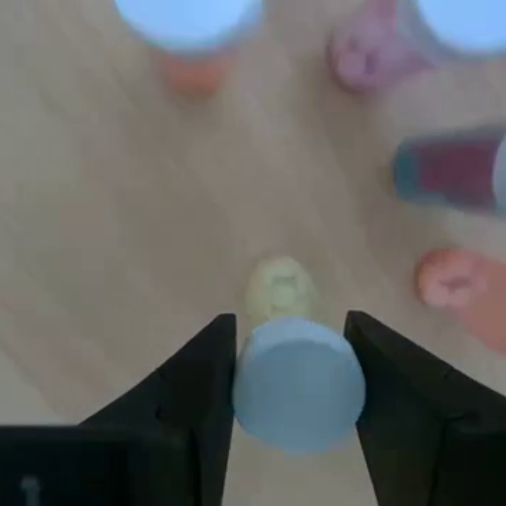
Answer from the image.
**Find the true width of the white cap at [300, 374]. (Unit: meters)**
Approximately 0.025 m.

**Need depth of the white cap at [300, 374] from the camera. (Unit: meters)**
Approximately 0.085 m.

